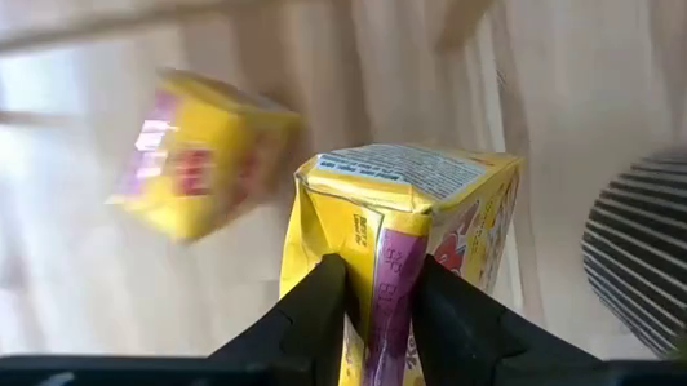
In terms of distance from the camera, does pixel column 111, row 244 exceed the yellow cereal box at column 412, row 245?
yes
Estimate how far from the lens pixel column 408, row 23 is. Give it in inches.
11.3 in
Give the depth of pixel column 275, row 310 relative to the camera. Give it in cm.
7.2 cm
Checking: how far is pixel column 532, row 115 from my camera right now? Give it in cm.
28.0 cm
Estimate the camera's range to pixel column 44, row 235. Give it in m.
0.349 m
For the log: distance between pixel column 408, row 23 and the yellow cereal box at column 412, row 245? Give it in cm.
24.1 cm
